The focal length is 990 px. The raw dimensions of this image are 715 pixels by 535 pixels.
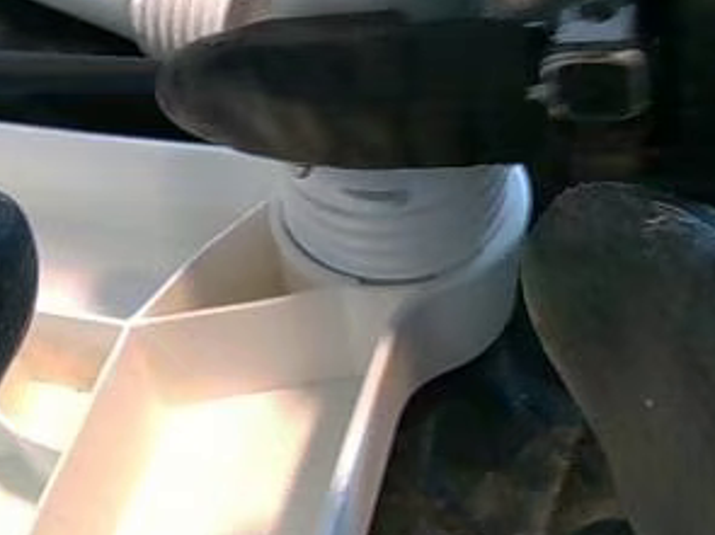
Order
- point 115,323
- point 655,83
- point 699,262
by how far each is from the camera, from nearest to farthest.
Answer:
point 699,262, point 655,83, point 115,323

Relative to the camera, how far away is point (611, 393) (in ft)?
0.303

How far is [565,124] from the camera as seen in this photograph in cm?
14.1

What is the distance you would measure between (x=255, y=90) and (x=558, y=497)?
0.087 metres

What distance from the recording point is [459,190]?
0.171 m

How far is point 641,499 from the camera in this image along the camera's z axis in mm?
88

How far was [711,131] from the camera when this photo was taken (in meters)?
0.142

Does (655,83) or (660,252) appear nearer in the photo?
(660,252)

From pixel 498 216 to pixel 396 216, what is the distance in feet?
0.069

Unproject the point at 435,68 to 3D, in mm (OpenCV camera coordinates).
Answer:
(11, -28, 140)

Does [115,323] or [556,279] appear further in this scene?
[115,323]

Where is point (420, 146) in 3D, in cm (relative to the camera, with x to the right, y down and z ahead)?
(0.9, -1.8, 14.8)

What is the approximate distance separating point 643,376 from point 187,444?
116mm

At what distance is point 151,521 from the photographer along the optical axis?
0.176m

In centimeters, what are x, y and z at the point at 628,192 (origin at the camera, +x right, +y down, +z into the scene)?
(2.5, -0.7, 9.7)

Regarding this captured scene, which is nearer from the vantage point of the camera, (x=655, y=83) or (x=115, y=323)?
(x=655, y=83)

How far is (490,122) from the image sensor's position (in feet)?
0.470

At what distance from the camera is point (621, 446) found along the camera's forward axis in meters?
0.091

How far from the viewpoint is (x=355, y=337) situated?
0.186m

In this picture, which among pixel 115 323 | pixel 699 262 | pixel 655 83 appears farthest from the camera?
pixel 115 323

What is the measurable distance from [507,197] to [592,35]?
0.055 m

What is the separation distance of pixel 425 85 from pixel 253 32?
2.8 cm

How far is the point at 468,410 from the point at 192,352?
5.3cm
